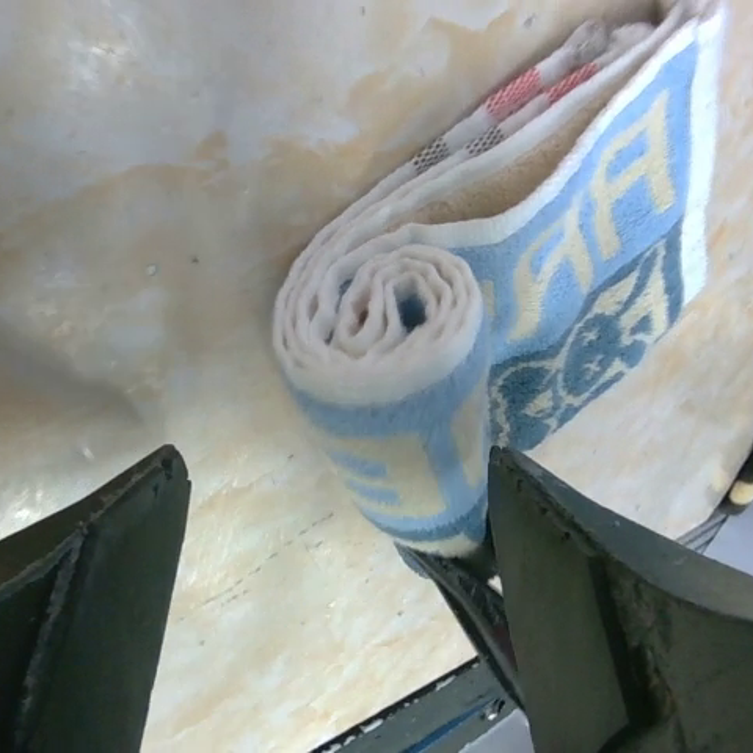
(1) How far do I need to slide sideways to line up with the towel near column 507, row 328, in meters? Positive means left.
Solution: -0.048
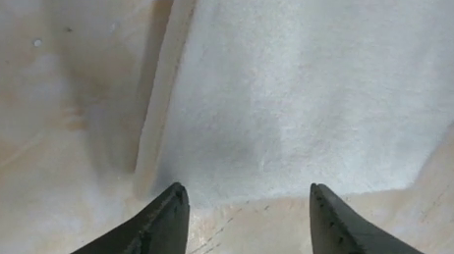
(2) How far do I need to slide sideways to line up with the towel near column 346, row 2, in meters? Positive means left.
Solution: -0.039
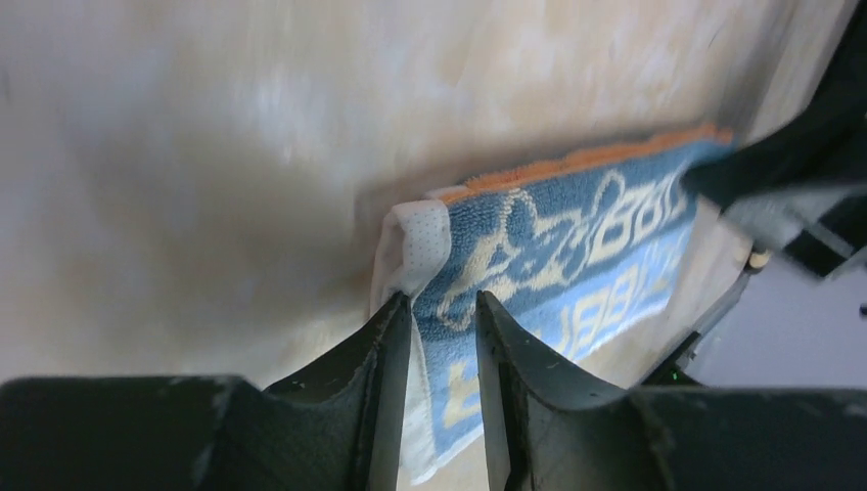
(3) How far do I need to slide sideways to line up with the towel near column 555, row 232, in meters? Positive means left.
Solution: -0.046
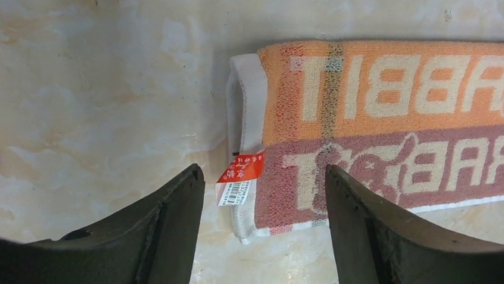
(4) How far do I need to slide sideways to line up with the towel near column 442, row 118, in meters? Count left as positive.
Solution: -0.130
